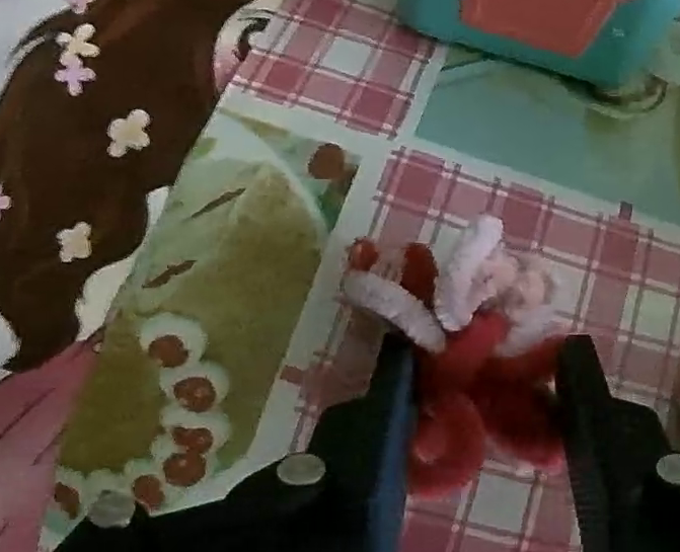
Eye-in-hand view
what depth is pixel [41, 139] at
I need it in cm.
The depth is 15.4 centimetres.
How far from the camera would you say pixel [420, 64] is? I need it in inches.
Approximately 6.4 inches.
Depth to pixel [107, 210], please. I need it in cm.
Close to 15.0 centimetres.
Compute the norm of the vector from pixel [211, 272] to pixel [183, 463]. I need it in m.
0.044 metres or so.
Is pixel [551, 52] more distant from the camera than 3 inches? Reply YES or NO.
YES
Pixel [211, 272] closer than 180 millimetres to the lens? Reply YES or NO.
YES
